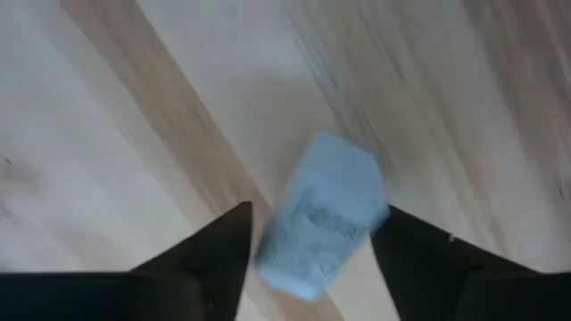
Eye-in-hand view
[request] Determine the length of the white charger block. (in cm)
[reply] ~5.7 cm.
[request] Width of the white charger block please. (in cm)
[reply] ~2.9 cm.
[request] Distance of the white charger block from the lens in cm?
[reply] ~8.8 cm.
